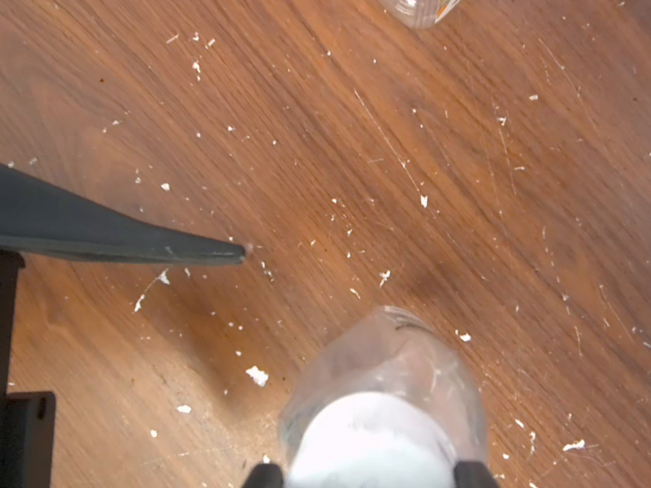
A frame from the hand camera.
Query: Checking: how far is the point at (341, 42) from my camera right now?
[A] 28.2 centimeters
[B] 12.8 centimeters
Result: [A] 28.2 centimeters
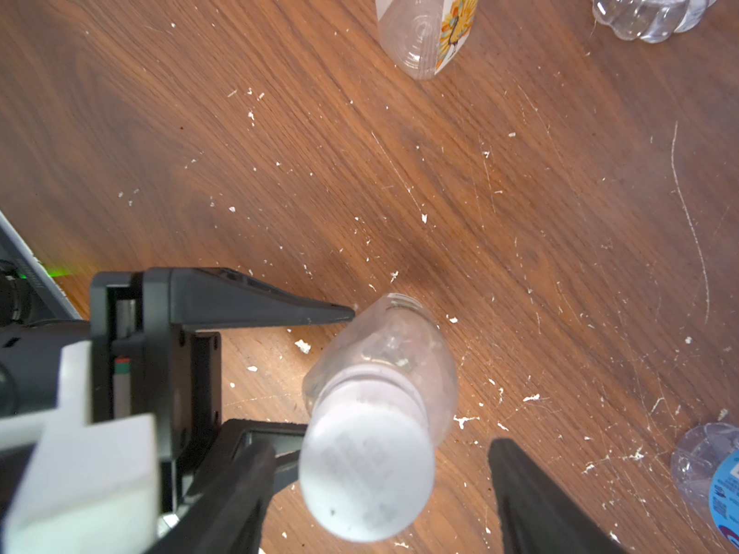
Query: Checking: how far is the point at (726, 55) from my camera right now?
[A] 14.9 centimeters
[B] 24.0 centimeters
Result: [B] 24.0 centimeters
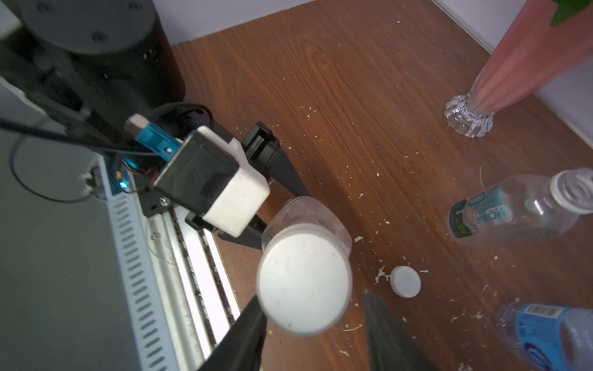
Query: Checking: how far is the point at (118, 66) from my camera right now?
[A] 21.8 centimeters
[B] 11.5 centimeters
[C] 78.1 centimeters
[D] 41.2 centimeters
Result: [B] 11.5 centimeters
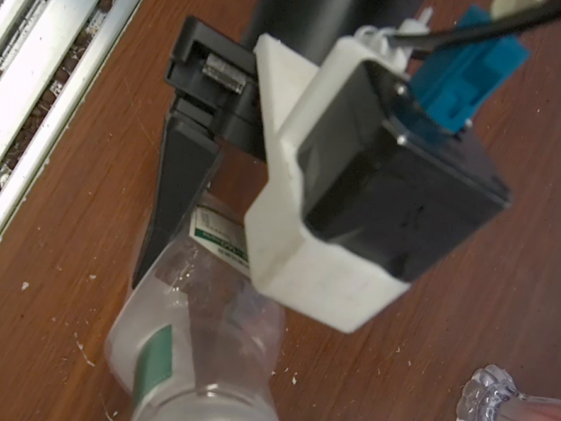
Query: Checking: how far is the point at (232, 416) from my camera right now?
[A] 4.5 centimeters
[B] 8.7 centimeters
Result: [B] 8.7 centimeters
